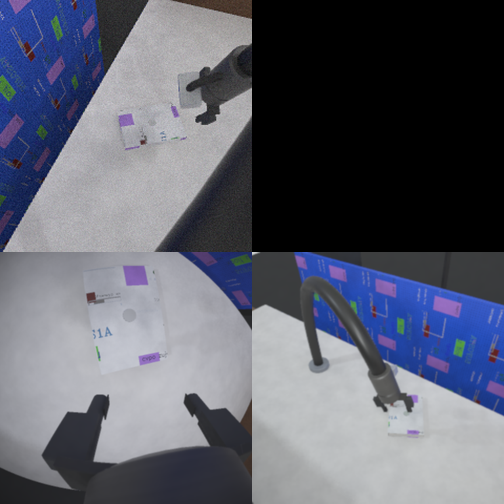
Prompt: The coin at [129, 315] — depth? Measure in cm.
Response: 19.4 cm.

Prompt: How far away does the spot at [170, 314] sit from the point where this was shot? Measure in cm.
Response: 23.1 cm.

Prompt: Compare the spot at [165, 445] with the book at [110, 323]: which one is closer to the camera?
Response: The book at [110, 323].

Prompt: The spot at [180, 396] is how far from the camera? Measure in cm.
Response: 29.1 cm.

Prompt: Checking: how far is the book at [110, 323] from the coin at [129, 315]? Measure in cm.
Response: 3.3 cm.

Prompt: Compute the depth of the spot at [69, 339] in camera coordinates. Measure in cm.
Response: 20.4 cm.

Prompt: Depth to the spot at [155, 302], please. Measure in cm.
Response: 19.8 cm.

